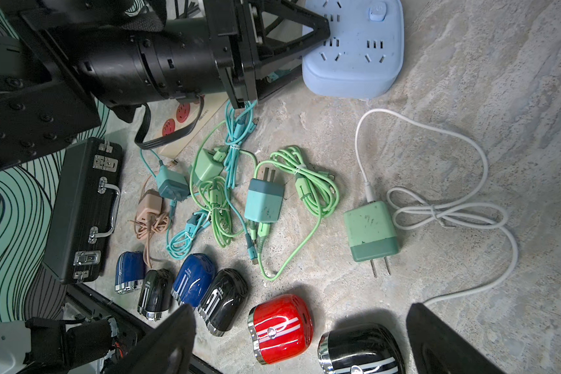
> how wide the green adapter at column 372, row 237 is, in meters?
0.042 meters
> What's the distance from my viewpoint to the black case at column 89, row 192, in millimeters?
477 millimeters
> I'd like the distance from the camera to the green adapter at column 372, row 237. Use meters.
0.199 meters
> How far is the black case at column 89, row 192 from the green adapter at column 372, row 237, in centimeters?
59.4 centimeters
